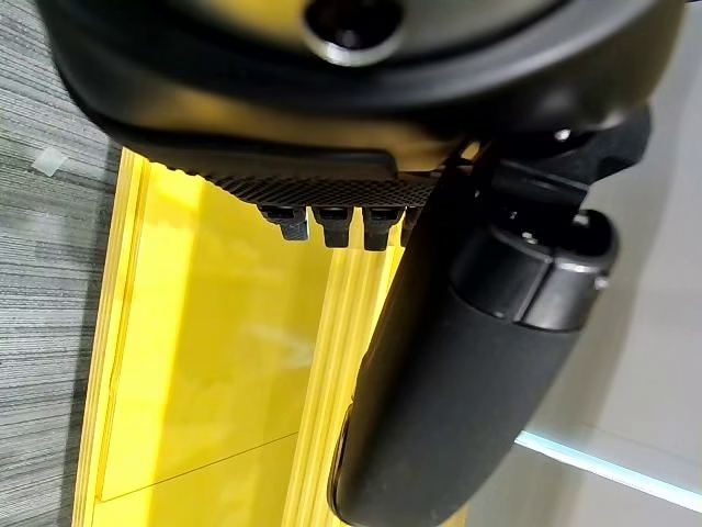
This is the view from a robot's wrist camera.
How much distance separates the camera from the spot at (196,294)?
Answer:
roughly 513 mm
Tell me how far into the scene the spot at (146,496) sits, measured from the camera.
Answer:
roughly 509 mm
Estimate the distance between the camera and the spot at (49,367).
Answer:
roughly 547 mm
What's the camera depth reading for the spot at (448,488)?
Answer:
roughly 78 mm
Of the spot at (106,385) and the spot at (374,461), which lies nearer to the camera?
Answer:
the spot at (374,461)
I want to know how far the spot at (21,132) is from the spot at (146,496).
Answer:
roughly 569 mm
